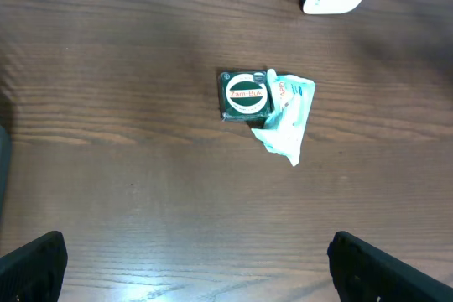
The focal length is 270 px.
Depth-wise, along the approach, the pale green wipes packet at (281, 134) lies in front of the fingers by 0.250 metres.
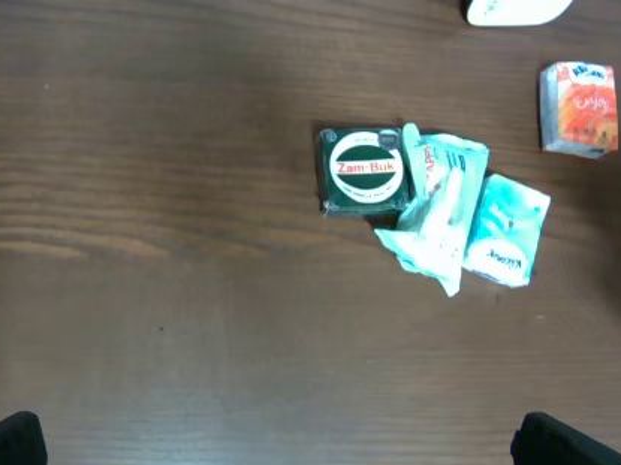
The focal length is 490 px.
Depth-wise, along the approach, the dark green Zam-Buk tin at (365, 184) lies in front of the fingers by 0.281 metres.
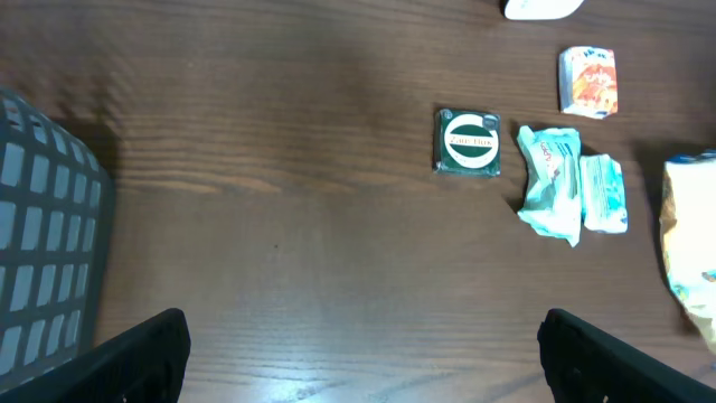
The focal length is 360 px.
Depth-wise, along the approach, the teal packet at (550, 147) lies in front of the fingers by 0.286 metres.
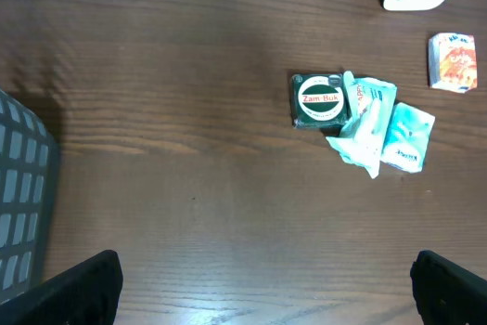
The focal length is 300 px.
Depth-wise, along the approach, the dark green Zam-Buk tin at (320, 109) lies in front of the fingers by 0.281 metres.
